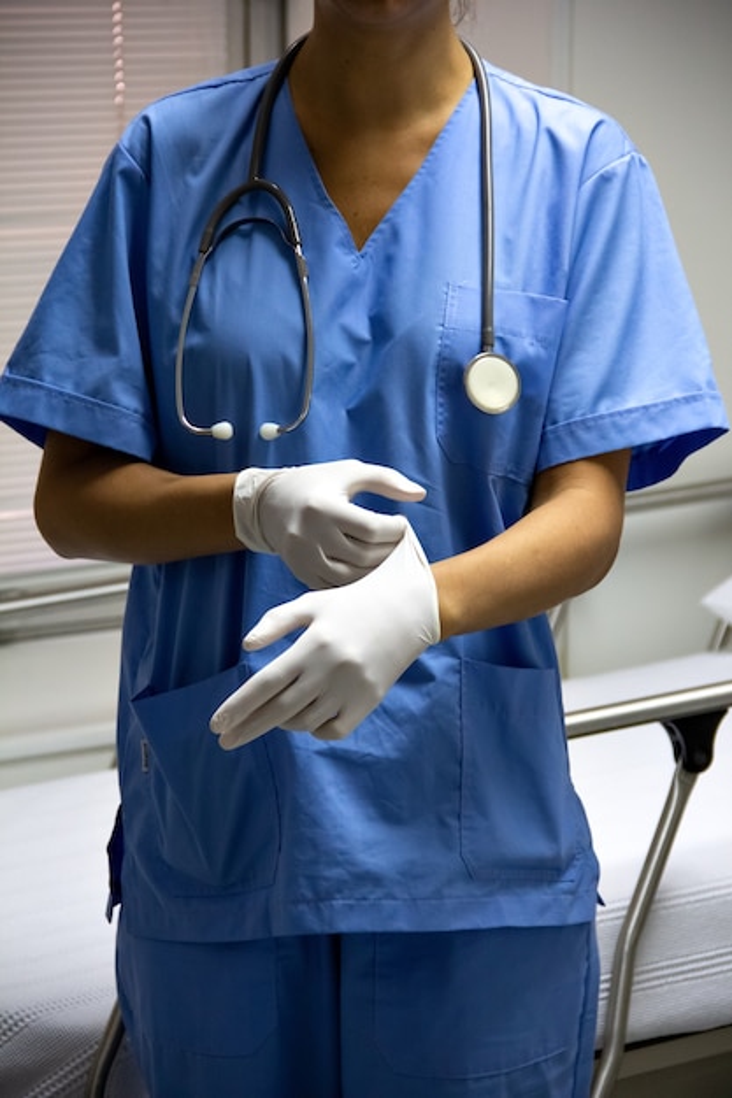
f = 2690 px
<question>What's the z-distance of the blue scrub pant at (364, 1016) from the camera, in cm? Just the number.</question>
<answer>204.0</answer>
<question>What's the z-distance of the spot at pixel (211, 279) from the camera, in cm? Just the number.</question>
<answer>208.4</answer>
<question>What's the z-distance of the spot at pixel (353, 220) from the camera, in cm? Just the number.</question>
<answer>213.0</answer>
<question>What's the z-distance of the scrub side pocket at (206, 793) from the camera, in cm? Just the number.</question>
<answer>209.8</answer>
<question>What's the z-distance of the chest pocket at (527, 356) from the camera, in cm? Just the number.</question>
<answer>206.3</answer>
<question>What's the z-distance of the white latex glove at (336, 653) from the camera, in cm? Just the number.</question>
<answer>185.5</answer>
